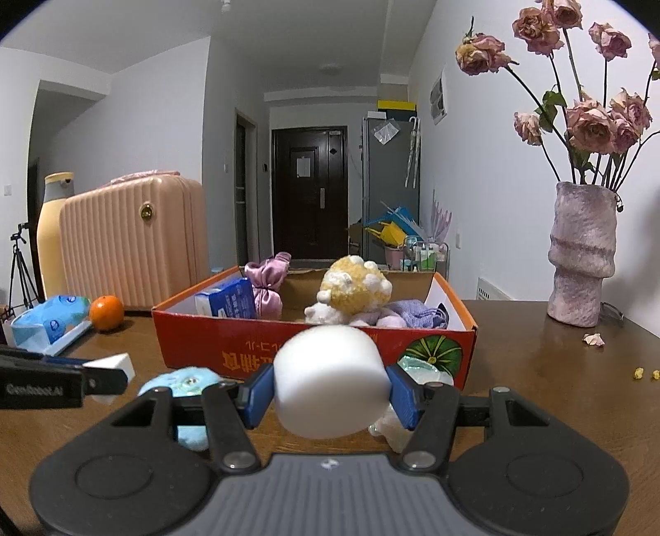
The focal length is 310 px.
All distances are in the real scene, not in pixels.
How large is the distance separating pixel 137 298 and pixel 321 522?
0.530m

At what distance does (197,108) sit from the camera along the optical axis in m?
2.217

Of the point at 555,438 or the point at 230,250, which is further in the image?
the point at 230,250

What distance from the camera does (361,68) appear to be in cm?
306.7

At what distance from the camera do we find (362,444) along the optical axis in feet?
0.701

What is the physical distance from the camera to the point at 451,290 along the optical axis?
35.2cm

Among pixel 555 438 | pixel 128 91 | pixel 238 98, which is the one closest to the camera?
pixel 555 438

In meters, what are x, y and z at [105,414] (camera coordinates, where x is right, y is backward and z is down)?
(-0.217, -0.221, 0.112)

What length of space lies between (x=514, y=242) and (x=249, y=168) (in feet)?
11.837

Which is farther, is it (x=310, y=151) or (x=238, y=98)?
(x=310, y=151)

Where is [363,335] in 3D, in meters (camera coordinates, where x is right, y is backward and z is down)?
(0.015, -0.139, 0.017)

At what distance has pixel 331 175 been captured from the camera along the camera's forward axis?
4472 mm

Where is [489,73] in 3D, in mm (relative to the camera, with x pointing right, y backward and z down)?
(725, -978, -1028)

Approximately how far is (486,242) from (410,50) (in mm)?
2429

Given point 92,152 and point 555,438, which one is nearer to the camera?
point 555,438

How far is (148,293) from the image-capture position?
17.73 inches

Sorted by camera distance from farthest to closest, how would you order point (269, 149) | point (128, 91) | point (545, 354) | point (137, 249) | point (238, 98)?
1. point (269, 149)
2. point (238, 98)
3. point (128, 91)
4. point (137, 249)
5. point (545, 354)

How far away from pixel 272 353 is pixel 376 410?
0.168 m

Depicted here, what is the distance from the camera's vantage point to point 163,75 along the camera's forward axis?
209.6cm

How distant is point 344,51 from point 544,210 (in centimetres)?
309.4

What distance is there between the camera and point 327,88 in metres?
3.743

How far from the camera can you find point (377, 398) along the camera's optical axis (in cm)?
12.4

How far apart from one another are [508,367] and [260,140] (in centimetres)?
445.1
